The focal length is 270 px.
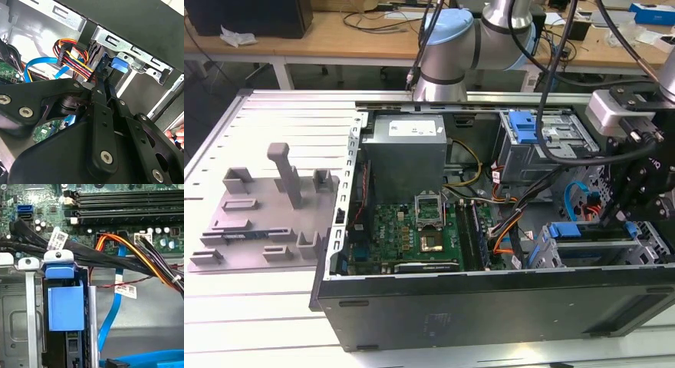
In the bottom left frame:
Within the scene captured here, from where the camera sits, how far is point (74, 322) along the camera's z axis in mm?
158

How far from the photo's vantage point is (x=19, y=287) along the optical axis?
1.002 ft

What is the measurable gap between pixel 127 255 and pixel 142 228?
4.9 cm

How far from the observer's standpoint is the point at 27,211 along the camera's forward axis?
0.291 metres

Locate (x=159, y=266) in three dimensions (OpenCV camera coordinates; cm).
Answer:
(6.1, -0.8, 25.4)

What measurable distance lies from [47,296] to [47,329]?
0.79 inches

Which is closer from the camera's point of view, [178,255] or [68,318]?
[68,318]

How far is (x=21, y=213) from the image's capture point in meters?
0.290

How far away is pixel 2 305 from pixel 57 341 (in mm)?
165

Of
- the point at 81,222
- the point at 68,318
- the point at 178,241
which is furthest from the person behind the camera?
the point at 178,241

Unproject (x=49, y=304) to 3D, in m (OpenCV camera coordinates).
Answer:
(-0.025, 0.017, 0.155)

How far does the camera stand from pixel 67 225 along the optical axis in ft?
0.984

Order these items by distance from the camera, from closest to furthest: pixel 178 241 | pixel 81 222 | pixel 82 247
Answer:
1. pixel 82 247
2. pixel 81 222
3. pixel 178 241

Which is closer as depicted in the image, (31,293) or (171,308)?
(31,293)

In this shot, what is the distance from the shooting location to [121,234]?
28.0 cm

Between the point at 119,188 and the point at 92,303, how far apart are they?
0.594 feet

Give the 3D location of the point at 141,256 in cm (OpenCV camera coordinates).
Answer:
(4.5, -1.7, 25.4)

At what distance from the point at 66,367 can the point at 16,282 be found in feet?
0.547

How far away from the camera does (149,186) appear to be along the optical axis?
0.311 metres

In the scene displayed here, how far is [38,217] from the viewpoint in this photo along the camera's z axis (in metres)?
0.297

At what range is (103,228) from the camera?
0.298 m

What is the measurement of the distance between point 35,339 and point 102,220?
0.548 ft

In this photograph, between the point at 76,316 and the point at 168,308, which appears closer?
the point at 76,316
